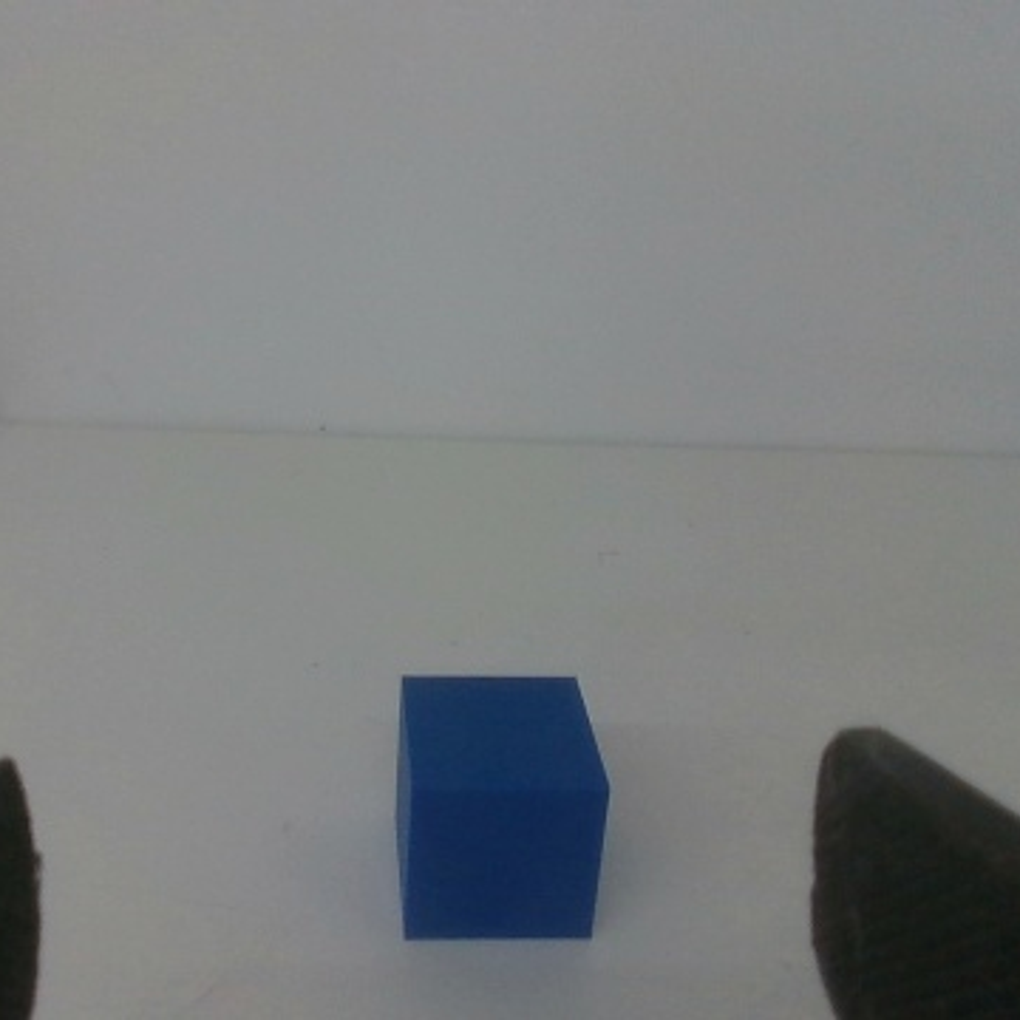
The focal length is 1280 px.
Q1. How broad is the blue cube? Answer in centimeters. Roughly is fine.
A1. 5 centimeters

